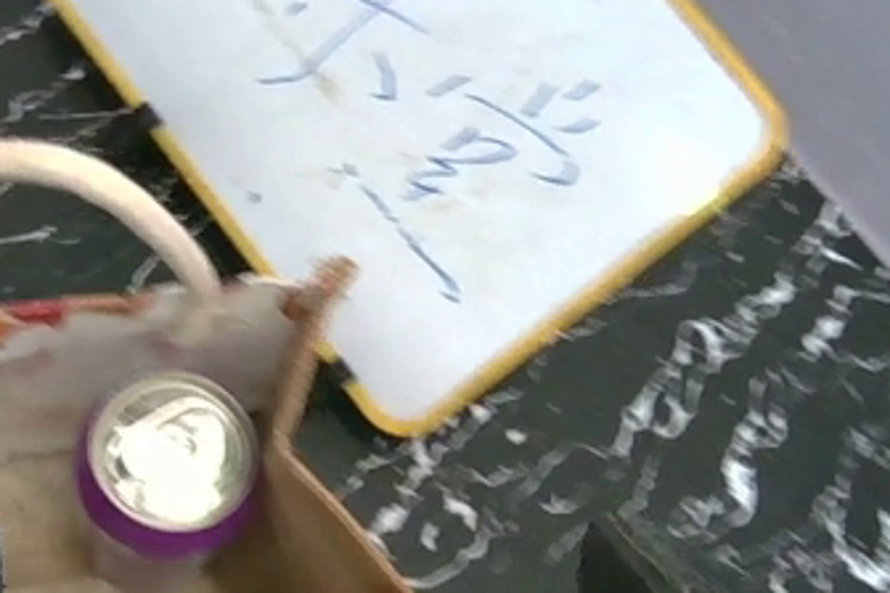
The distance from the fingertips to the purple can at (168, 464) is 7.9 inches.
